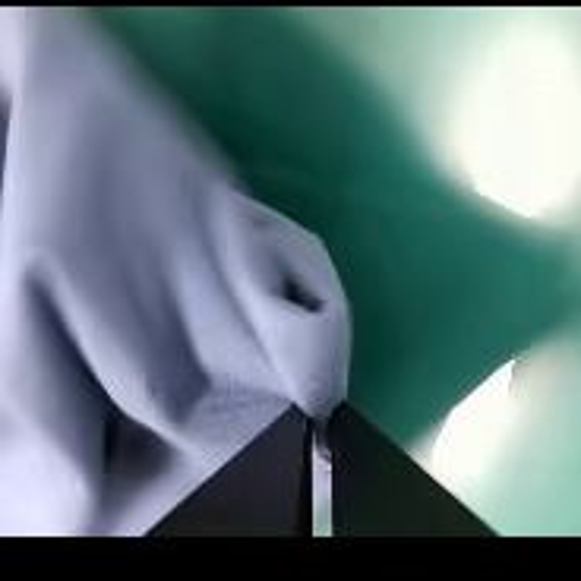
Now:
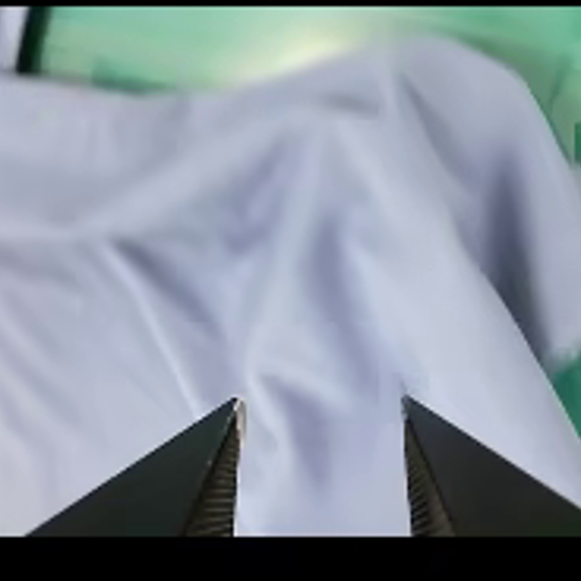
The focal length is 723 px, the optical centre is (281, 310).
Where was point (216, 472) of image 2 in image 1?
on the gripper
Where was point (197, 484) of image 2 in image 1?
on the gripper
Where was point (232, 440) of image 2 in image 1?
on the gripper
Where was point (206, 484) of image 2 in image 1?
on the gripper
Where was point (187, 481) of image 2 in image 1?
on the gripper
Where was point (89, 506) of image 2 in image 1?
on the gripper
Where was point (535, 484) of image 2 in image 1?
on the gripper
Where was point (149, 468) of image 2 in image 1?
on the gripper
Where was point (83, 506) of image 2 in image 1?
on the gripper
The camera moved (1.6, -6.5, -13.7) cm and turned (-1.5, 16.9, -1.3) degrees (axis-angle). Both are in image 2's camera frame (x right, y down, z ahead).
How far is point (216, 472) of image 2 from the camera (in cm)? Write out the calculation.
In image 1: it moves with the camera, so can't triangulate
Depth by eye ≈ 13.6 cm
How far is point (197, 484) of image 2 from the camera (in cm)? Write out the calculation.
In image 1: it moves with the camera, so can't triangulate
Depth by eye ≈ 12.6 cm
